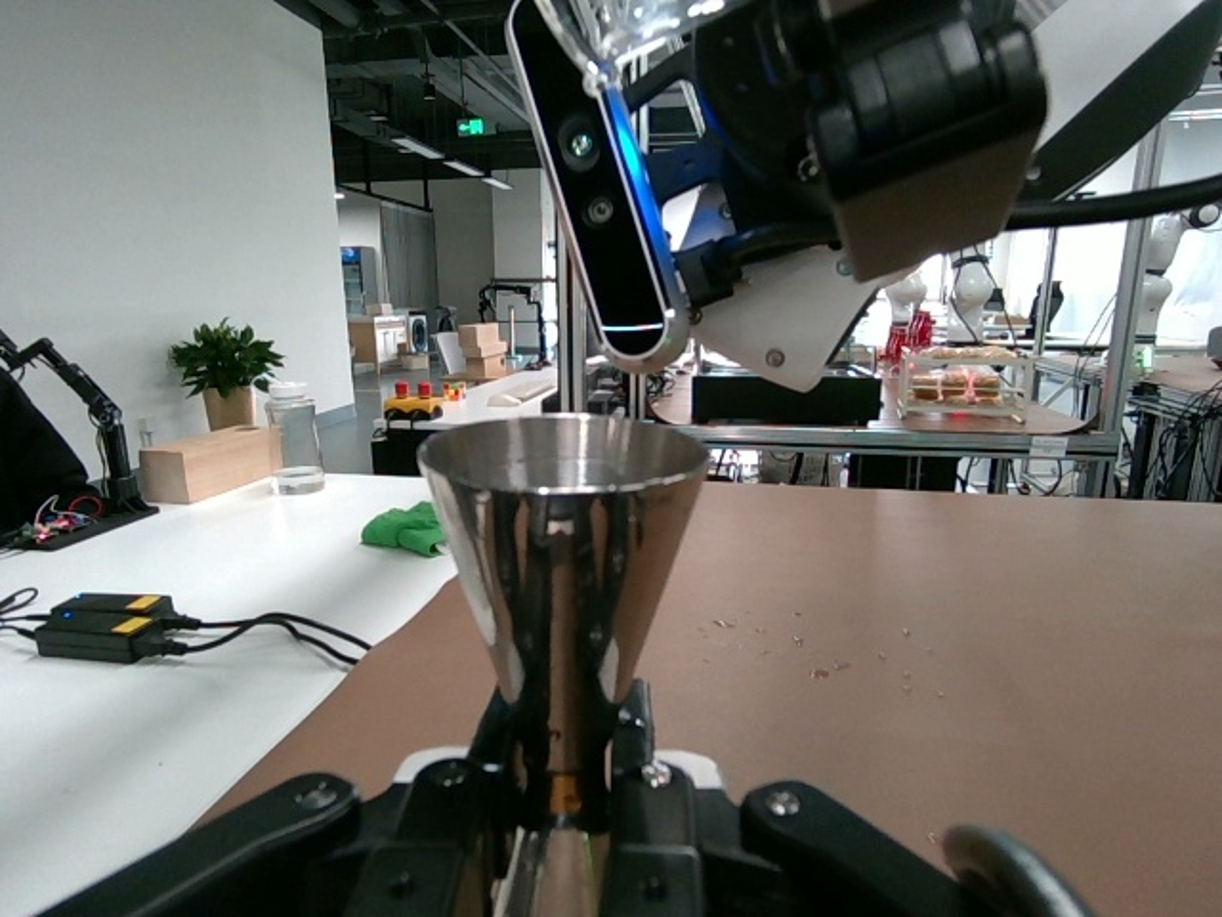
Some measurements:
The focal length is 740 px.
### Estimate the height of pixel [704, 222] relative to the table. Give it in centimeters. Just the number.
36.2

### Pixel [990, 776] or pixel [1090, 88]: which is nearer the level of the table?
pixel [990, 776]

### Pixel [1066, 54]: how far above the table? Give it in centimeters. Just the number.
40.3

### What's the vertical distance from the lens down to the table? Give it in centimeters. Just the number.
34.1

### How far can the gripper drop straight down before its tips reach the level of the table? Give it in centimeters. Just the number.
24.2

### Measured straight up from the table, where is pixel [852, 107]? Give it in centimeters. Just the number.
37.4

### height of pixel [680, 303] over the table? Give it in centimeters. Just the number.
33.7

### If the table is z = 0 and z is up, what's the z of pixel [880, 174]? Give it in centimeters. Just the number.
36.2

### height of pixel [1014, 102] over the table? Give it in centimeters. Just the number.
37.3

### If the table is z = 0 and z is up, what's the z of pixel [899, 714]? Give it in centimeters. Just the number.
0.0

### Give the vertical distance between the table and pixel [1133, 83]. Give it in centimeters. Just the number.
39.5

